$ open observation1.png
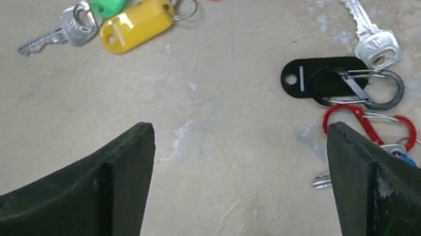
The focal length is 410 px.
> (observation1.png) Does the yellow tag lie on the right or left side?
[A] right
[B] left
[B] left
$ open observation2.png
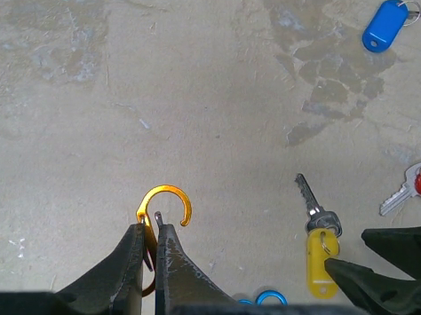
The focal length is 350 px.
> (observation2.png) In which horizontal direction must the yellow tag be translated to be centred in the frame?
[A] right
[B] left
[B] left
